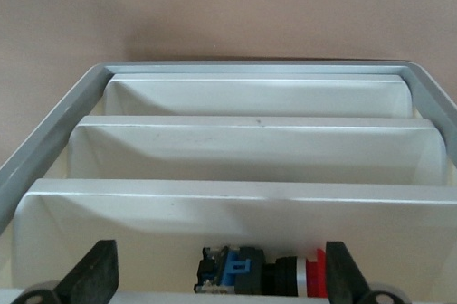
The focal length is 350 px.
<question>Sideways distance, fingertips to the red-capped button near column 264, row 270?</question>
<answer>right 22 mm</answer>
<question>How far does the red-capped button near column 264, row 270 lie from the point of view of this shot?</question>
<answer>209 mm</answer>
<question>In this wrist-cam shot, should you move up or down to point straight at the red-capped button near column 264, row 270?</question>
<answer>down</answer>
